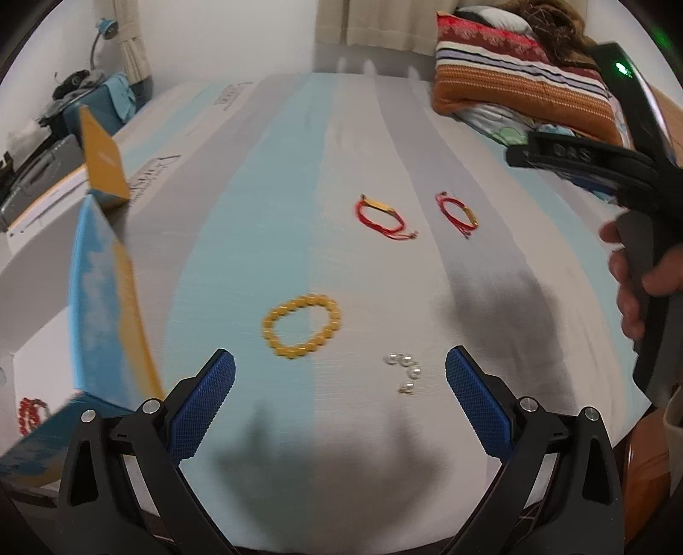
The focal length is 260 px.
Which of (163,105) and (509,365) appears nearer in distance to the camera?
(509,365)

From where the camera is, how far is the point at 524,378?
21.0 centimetres

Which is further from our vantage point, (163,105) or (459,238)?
(163,105)

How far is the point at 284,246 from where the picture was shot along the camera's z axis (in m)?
0.293

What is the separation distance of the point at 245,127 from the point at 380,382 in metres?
0.633

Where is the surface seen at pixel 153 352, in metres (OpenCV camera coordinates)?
(-0.187, 0.072, 0.208)

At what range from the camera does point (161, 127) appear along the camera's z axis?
1.943 ft

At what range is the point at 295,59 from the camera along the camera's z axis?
82.2cm

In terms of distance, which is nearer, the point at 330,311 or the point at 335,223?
the point at 330,311

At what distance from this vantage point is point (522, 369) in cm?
21.6

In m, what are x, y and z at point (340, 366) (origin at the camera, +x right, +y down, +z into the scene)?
(0.001, 0.074, 0.218)

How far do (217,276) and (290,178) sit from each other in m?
0.207

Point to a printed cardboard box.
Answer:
(102, 308)

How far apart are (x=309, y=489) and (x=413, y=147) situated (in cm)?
60.0

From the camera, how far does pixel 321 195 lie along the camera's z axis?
14.15 inches

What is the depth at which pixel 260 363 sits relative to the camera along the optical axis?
215 millimetres

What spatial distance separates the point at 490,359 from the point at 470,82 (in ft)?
2.576

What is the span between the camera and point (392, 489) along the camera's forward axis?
6.12 inches
